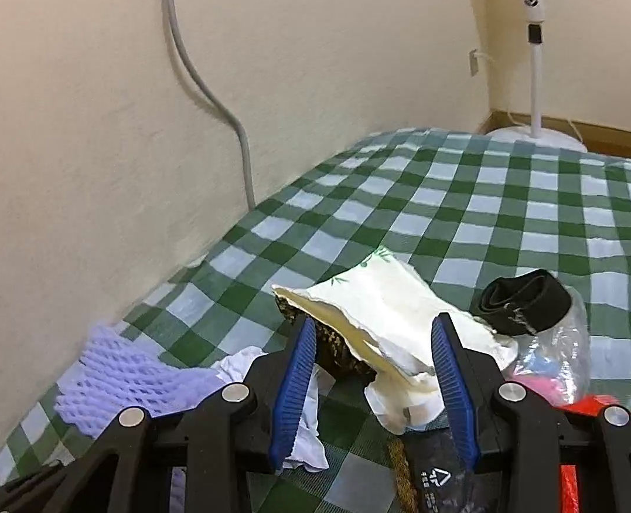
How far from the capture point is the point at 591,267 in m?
0.217

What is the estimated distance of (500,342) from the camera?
6.82 inches

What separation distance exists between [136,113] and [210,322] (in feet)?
0.618

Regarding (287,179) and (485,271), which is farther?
(287,179)

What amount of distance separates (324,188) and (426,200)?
117 millimetres

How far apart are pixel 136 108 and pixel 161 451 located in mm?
290

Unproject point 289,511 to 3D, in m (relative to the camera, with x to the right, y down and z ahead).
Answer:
(-0.019, 0.131, 0.153)

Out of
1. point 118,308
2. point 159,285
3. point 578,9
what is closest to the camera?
point 118,308

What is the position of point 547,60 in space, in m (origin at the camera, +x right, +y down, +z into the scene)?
(0.845, -0.741, 0.993)

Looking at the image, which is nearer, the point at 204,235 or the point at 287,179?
the point at 204,235

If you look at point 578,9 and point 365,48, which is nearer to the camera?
point 365,48

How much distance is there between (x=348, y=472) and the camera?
16.5 centimetres

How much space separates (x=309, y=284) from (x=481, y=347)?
15.1 cm

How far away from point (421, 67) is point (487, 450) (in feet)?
2.619

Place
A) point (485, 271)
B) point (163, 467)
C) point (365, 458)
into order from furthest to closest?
point (485, 271) > point (365, 458) > point (163, 467)

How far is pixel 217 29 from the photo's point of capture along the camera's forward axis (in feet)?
0.989

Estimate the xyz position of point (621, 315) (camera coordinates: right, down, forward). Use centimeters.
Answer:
(20.2, 4.4, 17.5)

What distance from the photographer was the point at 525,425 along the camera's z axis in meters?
0.061

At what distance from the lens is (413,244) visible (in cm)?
30.6

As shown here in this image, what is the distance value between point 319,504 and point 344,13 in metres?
0.567

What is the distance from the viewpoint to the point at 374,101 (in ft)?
1.858

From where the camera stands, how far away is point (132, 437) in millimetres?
67

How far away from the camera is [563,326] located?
160 millimetres
